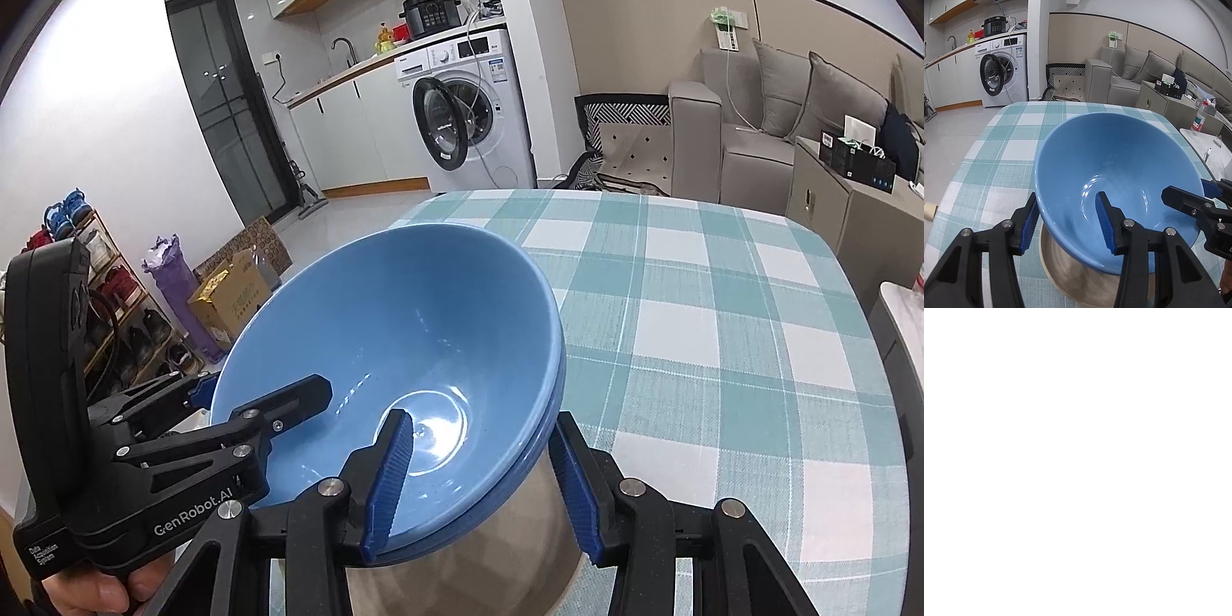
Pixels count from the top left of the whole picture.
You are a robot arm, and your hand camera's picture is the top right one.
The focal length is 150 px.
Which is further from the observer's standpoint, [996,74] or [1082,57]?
[1082,57]

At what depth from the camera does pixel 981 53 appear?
1036 millimetres

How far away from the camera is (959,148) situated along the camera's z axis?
37.62 inches

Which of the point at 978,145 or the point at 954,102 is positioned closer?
the point at 978,145

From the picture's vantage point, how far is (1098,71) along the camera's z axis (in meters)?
1.122

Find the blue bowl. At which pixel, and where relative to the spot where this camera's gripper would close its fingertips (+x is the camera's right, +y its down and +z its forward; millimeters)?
(1117, 180), offset (61, -3, 59)

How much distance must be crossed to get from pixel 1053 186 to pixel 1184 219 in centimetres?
14.1

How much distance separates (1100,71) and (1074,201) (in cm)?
125.5

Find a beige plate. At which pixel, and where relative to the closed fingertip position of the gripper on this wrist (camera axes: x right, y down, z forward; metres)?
(1082, 282), offset (0.016, 0.120, -0.002)

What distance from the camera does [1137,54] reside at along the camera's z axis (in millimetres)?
1350

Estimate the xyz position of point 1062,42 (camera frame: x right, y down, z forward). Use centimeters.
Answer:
(-17.3, -149.2, 150.7)

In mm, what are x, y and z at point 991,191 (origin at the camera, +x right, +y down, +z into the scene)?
(-160, 68, 228)

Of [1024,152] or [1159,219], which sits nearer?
[1159,219]

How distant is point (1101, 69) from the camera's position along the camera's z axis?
1.108 meters

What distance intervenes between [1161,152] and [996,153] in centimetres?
33.1

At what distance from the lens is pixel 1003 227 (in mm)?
67

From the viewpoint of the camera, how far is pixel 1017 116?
17.44 inches

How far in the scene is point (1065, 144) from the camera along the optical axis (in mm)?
150

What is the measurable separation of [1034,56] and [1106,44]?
0.995m
